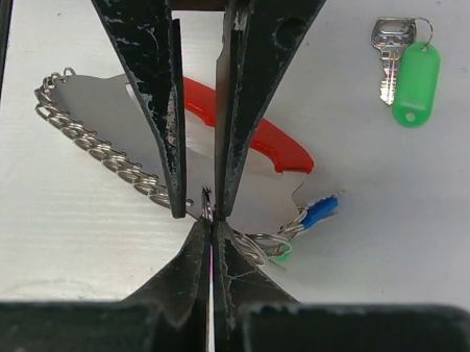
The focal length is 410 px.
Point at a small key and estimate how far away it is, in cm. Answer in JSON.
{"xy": [395, 34], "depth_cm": 23.6}
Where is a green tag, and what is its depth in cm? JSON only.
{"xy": [420, 61], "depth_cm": 22.8}
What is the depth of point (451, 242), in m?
0.220
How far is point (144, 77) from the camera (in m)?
0.109
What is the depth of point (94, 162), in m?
0.244
